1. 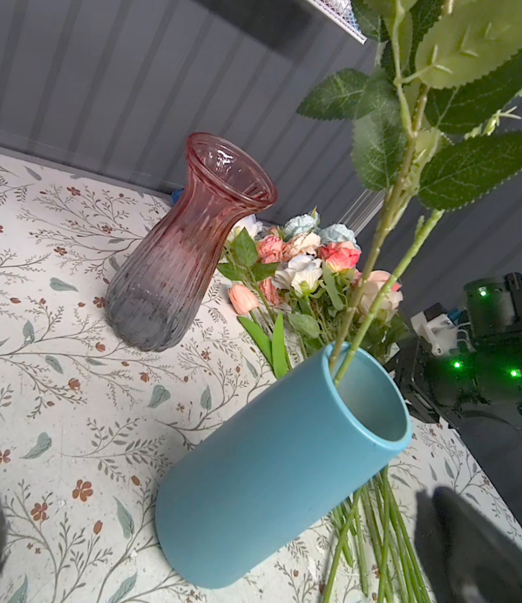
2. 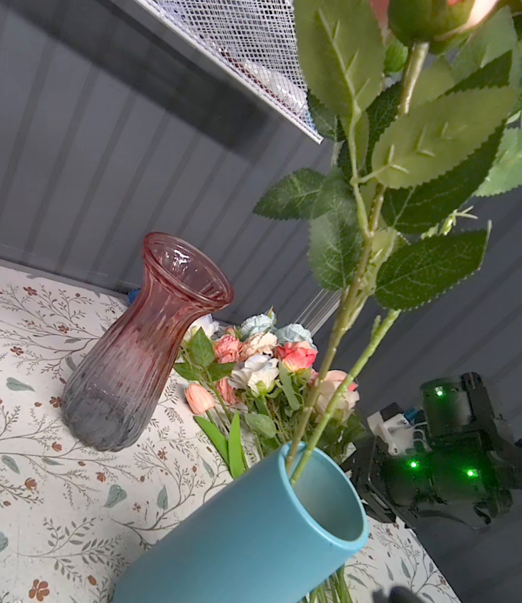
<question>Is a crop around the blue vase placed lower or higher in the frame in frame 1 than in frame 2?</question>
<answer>Higher</answer>
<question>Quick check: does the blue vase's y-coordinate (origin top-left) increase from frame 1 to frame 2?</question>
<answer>Yes</answer>
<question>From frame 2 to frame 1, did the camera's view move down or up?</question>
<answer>Down</answer>
